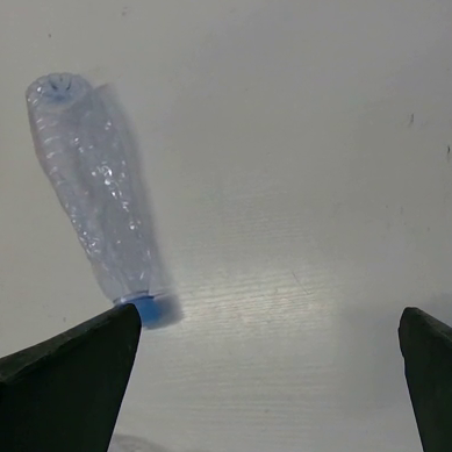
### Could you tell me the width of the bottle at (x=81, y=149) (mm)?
64 mm

